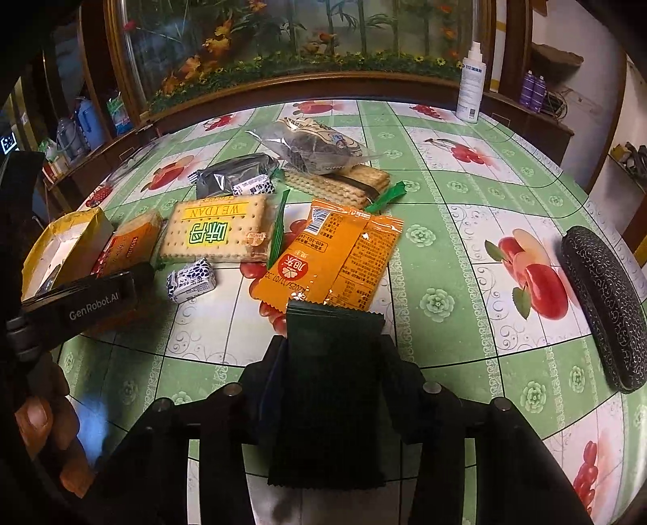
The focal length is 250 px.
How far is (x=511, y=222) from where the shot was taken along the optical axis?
17.9 centimetres

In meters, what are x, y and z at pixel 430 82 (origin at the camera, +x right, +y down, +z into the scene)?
(0.452, -0.883, 0.797)

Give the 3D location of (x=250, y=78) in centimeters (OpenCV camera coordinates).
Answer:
(-36.9, -91.8, 82.7)

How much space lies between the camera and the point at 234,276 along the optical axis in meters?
0.16

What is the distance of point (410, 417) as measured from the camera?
67 millimetres

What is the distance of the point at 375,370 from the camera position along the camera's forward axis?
0.11 meters

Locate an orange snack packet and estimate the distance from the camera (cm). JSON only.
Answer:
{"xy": [332, 259], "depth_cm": 14.5}

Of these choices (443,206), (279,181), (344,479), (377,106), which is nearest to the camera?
(344,479)

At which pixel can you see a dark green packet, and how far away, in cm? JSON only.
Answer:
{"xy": [332, 388], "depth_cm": 10.5}

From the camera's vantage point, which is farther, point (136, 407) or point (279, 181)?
point (279, 181)

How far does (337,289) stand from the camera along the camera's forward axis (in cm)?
13.8

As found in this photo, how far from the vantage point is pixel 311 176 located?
19.3 centimetres

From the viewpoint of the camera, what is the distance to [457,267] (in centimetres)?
15.4

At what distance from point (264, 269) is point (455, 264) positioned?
129mm

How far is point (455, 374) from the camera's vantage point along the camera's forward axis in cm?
11.3

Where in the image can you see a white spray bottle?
(471,81)

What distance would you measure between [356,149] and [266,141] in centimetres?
7.4

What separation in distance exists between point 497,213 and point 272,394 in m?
0.23

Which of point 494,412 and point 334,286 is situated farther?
point 334,286

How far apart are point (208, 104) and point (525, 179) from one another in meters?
1.24
